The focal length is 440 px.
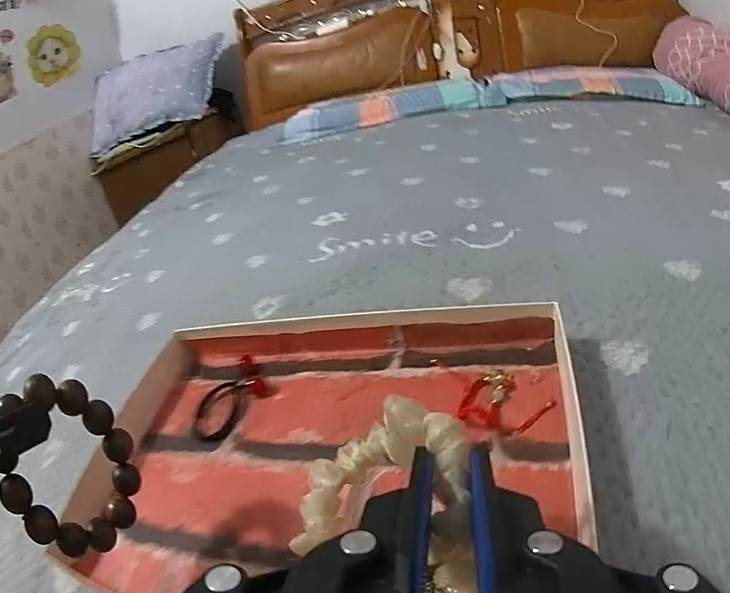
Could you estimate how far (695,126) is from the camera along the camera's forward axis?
2.459 feet

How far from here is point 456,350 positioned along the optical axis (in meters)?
0.315

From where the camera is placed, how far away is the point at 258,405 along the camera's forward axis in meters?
0.324

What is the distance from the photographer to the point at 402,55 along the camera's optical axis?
57.97 inches

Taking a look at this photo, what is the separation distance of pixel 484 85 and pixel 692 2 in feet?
3.236

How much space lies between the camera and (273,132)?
148.3 centimetres

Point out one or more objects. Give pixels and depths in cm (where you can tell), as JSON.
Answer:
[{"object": "tray", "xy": [572, 417], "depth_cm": 21.4}, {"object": "red cord charm", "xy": [491, 399]}, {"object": "cream scrunchie", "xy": [376, 453]}, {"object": "bracelet", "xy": [82, 468]}]

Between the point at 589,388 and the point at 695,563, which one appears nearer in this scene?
the point at 695,563

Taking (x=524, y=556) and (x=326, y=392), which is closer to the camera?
(x=524, y=556)

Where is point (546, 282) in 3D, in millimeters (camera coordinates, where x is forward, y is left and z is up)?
(369, -160, 14)

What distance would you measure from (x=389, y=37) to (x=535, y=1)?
0.568m

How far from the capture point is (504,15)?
53.06 inches

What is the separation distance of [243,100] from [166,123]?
36.2 cm

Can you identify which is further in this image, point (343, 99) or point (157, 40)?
point (157, 40)

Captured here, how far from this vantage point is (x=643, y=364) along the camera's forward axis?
0.842 ft

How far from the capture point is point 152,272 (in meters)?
0.666

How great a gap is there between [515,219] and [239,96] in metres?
1.683

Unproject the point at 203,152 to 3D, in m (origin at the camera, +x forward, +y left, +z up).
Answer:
(1.642, 0.670, 0.585)
